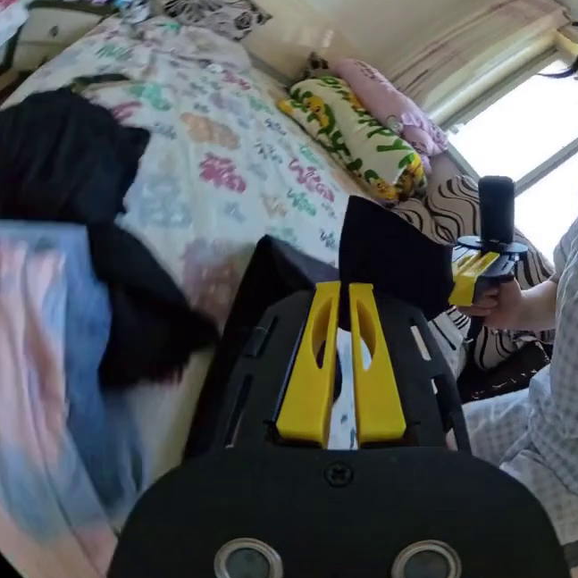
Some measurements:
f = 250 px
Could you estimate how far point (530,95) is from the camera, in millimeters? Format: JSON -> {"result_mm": 877}
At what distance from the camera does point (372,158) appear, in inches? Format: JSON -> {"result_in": 41.7}
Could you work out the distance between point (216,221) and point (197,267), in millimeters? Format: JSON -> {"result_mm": 114}
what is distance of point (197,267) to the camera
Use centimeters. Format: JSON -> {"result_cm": 37.3}
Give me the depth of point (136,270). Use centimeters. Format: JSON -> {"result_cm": 25.2}
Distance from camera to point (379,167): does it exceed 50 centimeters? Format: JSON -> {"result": true}
